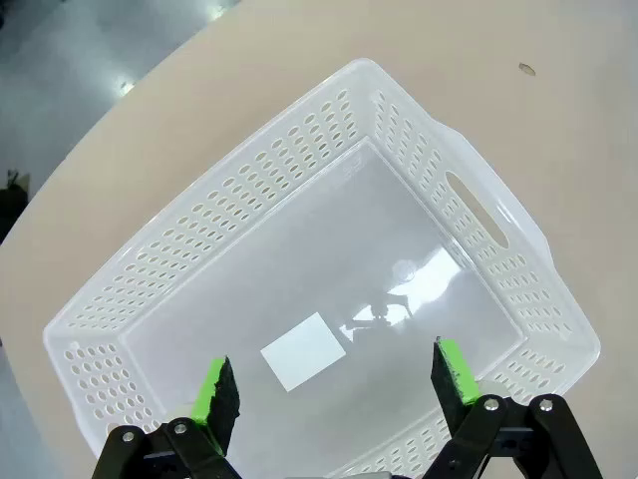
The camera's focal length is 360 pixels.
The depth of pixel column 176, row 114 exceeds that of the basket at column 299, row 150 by 6.4 cm.
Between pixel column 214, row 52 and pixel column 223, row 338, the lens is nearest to pixel column 223, row 338.
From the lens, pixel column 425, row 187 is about 24.8 cm away.
